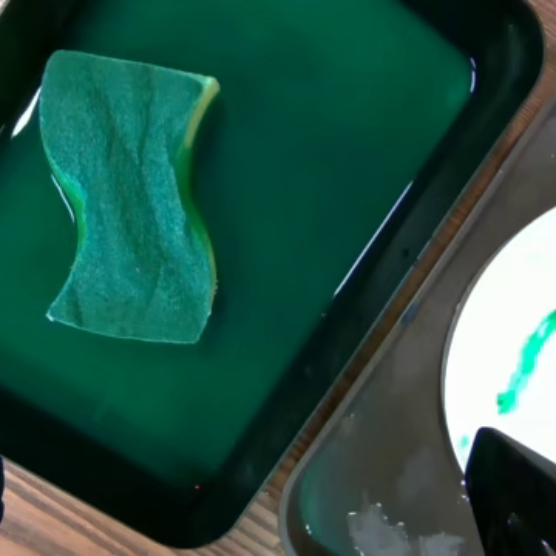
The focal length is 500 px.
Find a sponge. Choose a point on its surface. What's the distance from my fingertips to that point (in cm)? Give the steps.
Where the fingertips would meet: at (230, 456), depth: about 9.5 cm
Sponge: at (122, 108), depth: about 19.6 cm
Forward = object depth - fingertip depth = 19.6 - 9.5 = 10.1 cm
Right of the fingertips: about -4.3 cm
Down from the fingertips: about -10.0 cm
Distance = sqrt(forward^2 + right^2 + down^2) = sqrt(10.1^2 + (-4.3)^2 + (-10.0)^2) = 14.8 cm
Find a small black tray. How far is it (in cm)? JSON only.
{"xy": [490, 28], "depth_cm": 21.5}
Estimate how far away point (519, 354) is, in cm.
25.5
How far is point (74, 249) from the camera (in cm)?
22.9
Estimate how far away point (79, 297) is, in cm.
20.5
